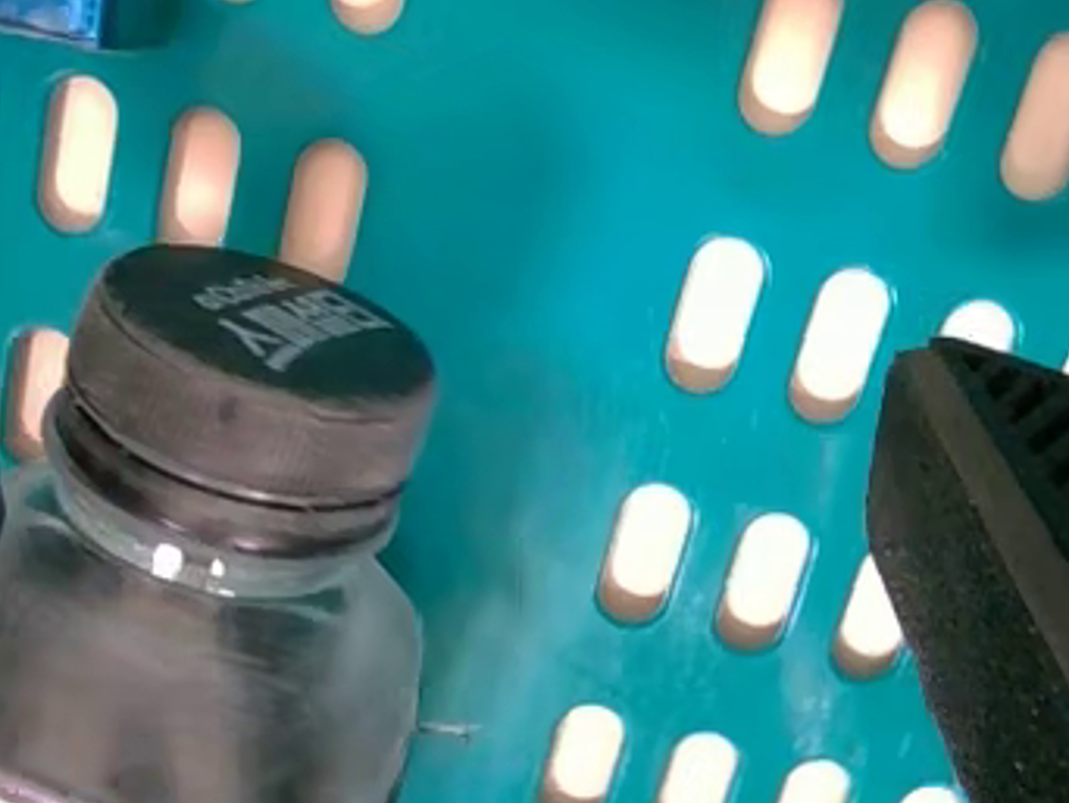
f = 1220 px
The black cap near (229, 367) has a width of 1.5 inches.
